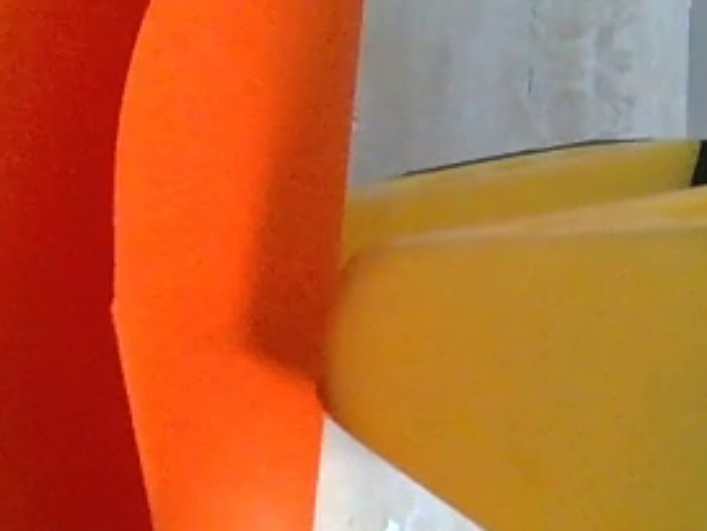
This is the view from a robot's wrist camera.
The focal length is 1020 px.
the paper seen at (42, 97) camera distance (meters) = 0.080
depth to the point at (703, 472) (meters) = 0.072
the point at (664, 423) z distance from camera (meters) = 0.074
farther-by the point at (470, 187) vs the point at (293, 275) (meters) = 0.034
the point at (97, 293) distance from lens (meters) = 0.084
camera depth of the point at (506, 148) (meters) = 0.230
